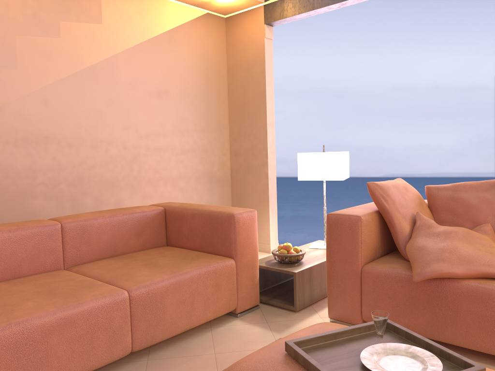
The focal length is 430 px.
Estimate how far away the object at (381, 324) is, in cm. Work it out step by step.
Edges: (379, 310), (379, 338)
True span ≈ 10.0 cm
Span in pixels = 338 - 310 = 28 px
Depth = focal length * true span / span in pixels = 430 * 10.0 / 28 = 153.6 cm
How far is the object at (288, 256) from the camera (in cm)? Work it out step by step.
Edges: (271, 253), (305, 253)
True span ≈ 23.5 cm
Span in pixels = 305 - 271 = 34 px
Depth = focal length * true span / span in pixels = 430 * 23.5 / 34 = 297.2 cm
